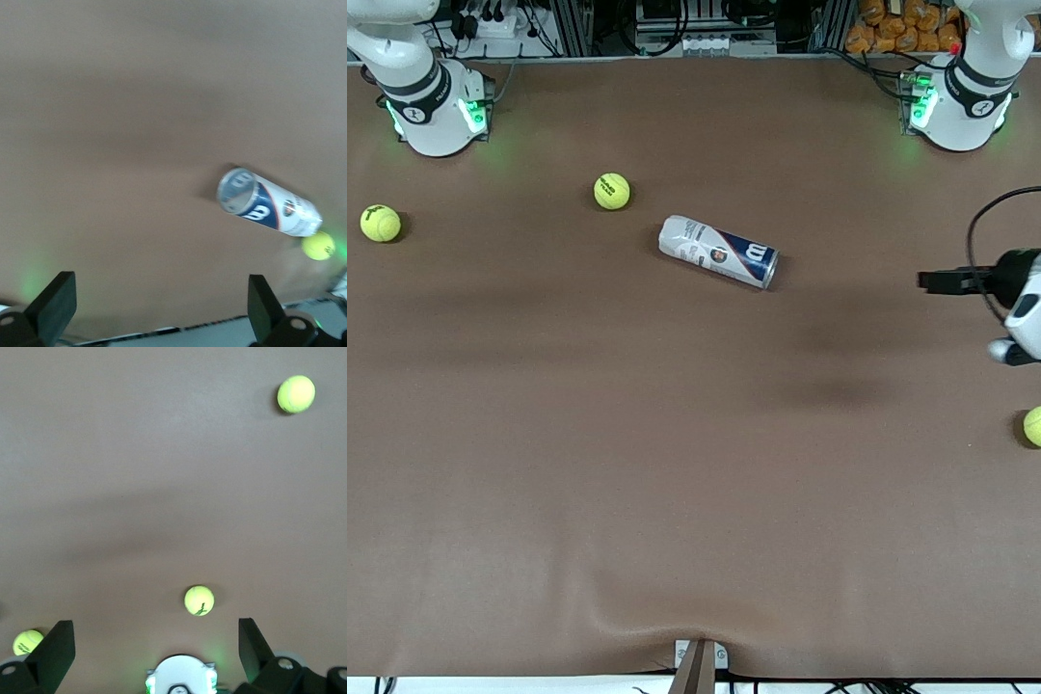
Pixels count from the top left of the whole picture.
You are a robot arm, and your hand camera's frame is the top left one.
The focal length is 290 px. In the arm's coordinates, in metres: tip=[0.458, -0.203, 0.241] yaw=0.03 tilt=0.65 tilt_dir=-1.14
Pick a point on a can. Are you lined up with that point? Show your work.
Can: pixel (268, 204)
Spot straight below the gripper: (111, 106)
Gap right in the picture ≈ 0.210 m
Gap up in the picture ≈ -0.169 m
Picture right, in the arm's axes = (cos(yaw), sin(yaw)) = (cos(0.03), sin(0.03)) = (1.000, 0.030)
Picture up, in the arm's axes = (-sin(yaw), cos(yaw)) = (-0.030, 1.000)
Move = gap right × picture right + gap up × picture up = 0.210 × (1.000, 0.030) + (-0.169) × (-0.030, 1.000) = (0.215, -0.163) m
Goal = tip + move = (0.458, -0.203) + (0.215, -0.163) = (0.673, -0.366) m
Distance to move = √(0.215² + (-0.163)²) = 0.270 m
Lined up (within 0.02 m)? 0.270 ≥ 0.02, so no
